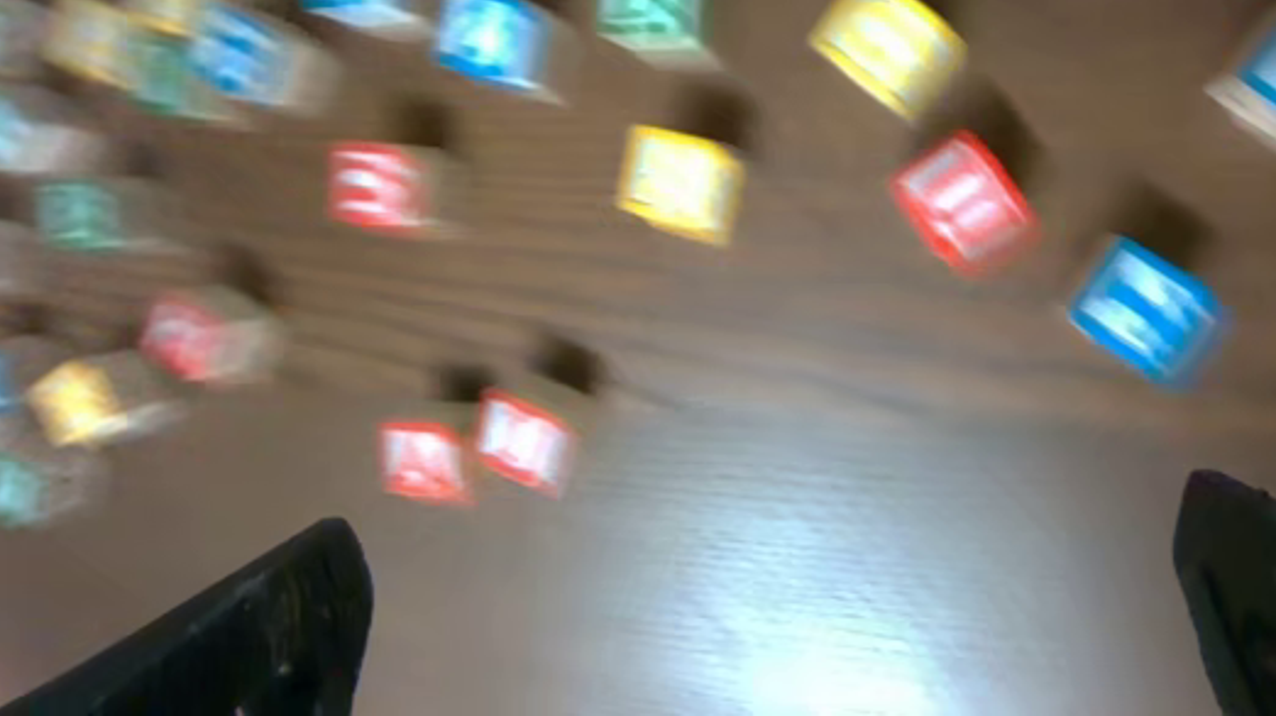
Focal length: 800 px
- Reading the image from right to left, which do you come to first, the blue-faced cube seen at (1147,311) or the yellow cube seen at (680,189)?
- the blue-faced cube
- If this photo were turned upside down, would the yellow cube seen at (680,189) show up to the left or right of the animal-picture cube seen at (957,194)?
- right
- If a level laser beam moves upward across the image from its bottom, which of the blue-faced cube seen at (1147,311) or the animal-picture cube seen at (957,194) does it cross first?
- the blue-faced cube
